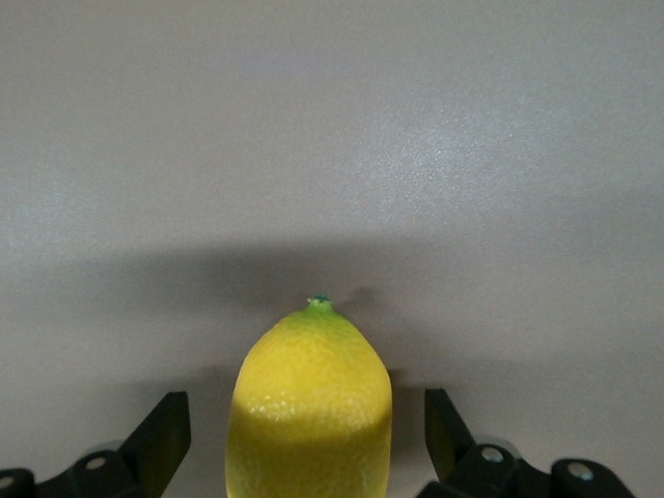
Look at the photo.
Prompt: In the left-right direction, how far is the lemon at column 309, row 422 from the fingers, in m?
Response: Right 0.003 metres

